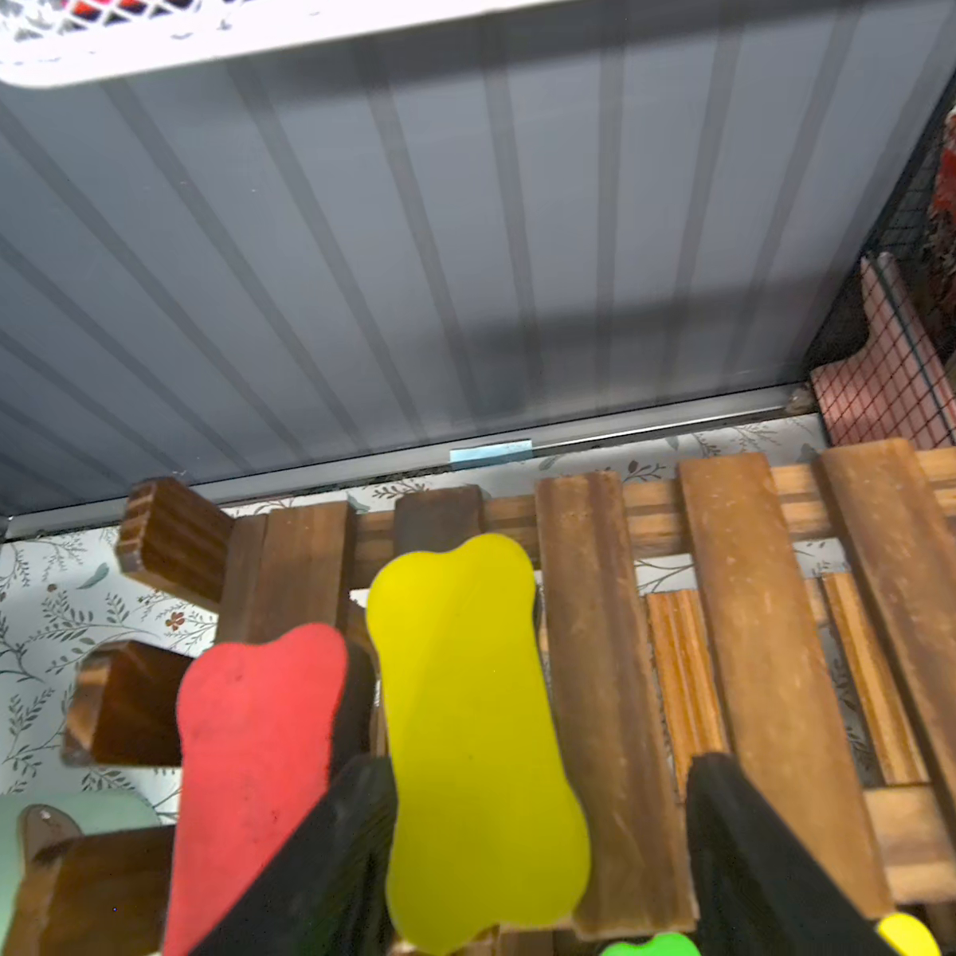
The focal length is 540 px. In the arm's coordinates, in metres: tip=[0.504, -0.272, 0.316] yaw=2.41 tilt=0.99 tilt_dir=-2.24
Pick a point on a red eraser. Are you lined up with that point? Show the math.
Red eraser: pixel (255, 777)
Where the gripper would land if lowered straight down: (536, 782)
Offset right in the picture ~ -0.058 m
Offset up in the picture ~ 0.002 m
Picture right, in the arm's axes = (cos(yaw), sin(yaw)) = (cos(2.41), sin(2.41)) = (-0.744, 0.668)
Picture up, in the arm's axes = (-sin(yaw), cos(yaw)) = (-0.668, -0.744)
Move = offset right * picture right + offset up * picture up = -0.058 * (-0.744, 0.668) + 0.002 * (-0.668, -0.744) = (0.042, -0.040) m
Goal = tip + move = (0.504, -0.272) + (0.042, -0.040) = (0.546, -0.312) m
Distance to move = sqrt(0.042**2 + (-0.040)**2) = 0.058 m
Lined up (within 0.02 m)? 0.058 >= 0.02, so no
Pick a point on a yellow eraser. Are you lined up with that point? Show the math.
Yellow eraser: pixel (472, 729)
Where the gripper would land if lowered straight down: (536, 782)
Offset right in the picture ~ -0.013 m
Offset up in the picture ~ 0.010 m
Picture right, in the arm's axes = (cos(yaw), sin(yaw)) = (cos(2.41), sin(2.41)) = (-0.744, 0.668)
Picture up, in the arm's axes = (-sin(yaw), cos(yaw)) = (-0.668, -0.744)
Move = offset right * picture right + offset up * picture up = -0.013 * (-0.744, 0.668) + 0.010 * (-0.668, -0.744) = (0.003, -0.016) m
Goal = tip + move = (0.504, -0.272) + (0.003, -0.016) = (0.507, -0.288) m
Distance to move = sqrt(0.003**2 + (-0.016)**2) = 0.016 m
Lined up (within 0.02 m)? 0.016 < 0.02, so yes
